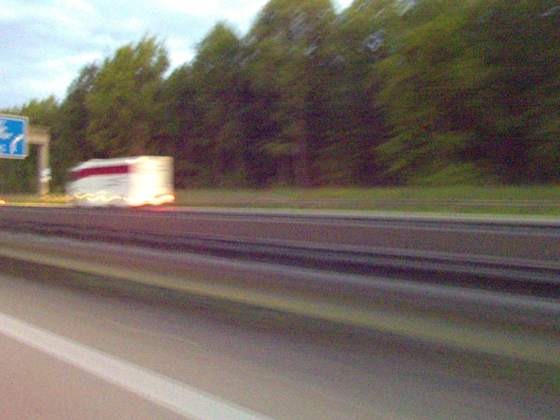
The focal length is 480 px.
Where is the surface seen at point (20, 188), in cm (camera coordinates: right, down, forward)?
(-4242, -335, 7492)

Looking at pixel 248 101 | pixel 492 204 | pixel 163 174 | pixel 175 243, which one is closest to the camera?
pixel 175 243

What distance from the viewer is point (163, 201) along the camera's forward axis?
116 feet

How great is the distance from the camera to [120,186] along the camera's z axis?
36.3 m

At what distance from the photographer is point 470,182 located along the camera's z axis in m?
38.0

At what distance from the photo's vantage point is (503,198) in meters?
29.9

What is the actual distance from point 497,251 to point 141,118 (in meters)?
60.3

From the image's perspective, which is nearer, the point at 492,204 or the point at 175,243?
the point at 175,243

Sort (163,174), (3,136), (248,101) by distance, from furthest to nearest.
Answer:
1. (248,101)
2. (3,136)
3. (163,174)

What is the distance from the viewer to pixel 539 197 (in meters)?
28.9

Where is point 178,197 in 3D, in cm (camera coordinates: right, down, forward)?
(-771, -92, 3581)

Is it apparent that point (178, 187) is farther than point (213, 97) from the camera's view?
No

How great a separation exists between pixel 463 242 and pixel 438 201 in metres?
29.8

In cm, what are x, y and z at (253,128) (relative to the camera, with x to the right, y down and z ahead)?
(-311, -927, 5611)

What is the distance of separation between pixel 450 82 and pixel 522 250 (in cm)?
3423

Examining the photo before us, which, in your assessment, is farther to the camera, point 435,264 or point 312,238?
point 435,264

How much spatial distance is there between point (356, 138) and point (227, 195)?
66.4ft

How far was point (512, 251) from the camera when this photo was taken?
3219mm

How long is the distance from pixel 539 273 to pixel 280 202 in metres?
32.7

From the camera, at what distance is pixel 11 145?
162 feet

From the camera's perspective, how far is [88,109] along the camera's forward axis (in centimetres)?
6176

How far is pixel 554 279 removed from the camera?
4.50 m

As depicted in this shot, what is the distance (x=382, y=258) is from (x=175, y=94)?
59.2 meters
